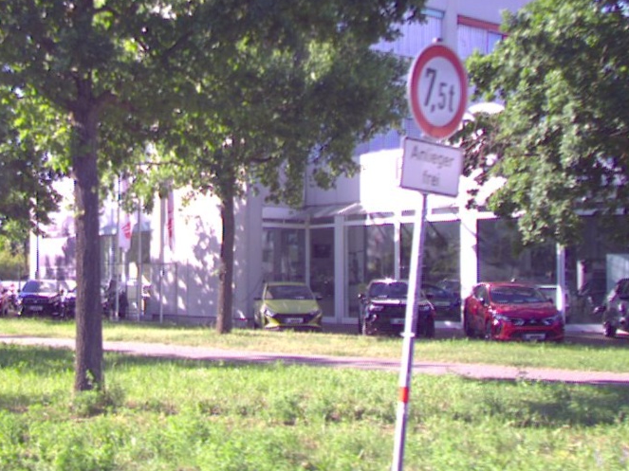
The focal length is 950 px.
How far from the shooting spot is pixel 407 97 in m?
5.80

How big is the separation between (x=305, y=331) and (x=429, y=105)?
20.7 metres

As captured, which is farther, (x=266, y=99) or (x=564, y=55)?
(x=564, y=55)

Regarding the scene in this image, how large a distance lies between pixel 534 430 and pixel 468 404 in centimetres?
116

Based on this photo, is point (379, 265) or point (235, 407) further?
point (379, 265)

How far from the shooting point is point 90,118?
10.5 m

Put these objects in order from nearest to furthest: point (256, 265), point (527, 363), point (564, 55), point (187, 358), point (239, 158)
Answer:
1. point (564, 55)
2. point (527, 363)
3. point (187, 358)
4. point (239, 158)
5. point (256, 265)

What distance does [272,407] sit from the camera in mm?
11002

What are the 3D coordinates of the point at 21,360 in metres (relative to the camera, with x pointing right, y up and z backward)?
(-5.34, -2.22, -16.63)

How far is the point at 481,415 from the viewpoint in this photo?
10.8m

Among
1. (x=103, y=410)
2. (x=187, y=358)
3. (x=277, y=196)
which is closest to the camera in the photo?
(x=103, y=410)

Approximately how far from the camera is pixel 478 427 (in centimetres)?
1007

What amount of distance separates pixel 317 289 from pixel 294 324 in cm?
675

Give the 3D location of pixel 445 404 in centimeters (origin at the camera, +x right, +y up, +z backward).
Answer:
(157, -203, -1203)

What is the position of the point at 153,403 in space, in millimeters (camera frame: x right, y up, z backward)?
(-1845, -1855, -10598)

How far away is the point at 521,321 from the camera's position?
23.3 m

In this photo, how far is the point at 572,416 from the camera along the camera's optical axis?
10.8m

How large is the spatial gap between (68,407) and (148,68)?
3755mm

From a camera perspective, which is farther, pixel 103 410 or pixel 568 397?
pixel 568 397

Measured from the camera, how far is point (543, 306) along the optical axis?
23.7 meters

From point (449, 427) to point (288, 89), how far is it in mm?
4393

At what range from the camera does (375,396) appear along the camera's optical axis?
1192 cm

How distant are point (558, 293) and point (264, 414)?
21331 millimetres
